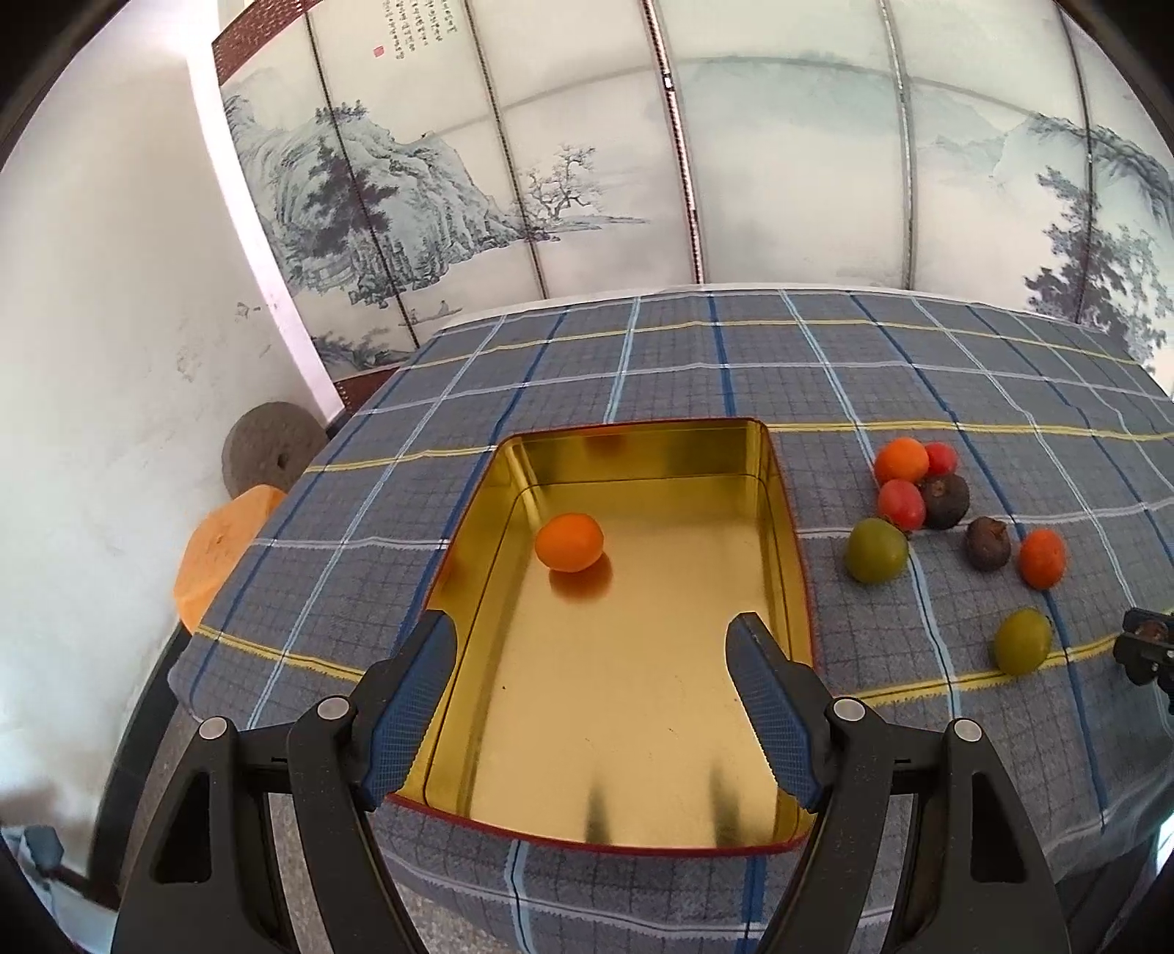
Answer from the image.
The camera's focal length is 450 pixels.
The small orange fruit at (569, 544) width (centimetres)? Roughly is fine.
The real-world width of the small orange fruit at (569, 544) is close to 4cm.
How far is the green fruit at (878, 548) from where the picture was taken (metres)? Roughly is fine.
The green fruit at (878, 548) is at a depth of 0.20m.
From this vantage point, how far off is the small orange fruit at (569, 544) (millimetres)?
Looking through the camera, the small orange fruit at (569, 544) is about 252mm away.
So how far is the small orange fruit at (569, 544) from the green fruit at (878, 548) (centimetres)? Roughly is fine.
The direct distance between the small orange fruit at (569, 544) and the green fruit at (878, 548) works out to 17cm.
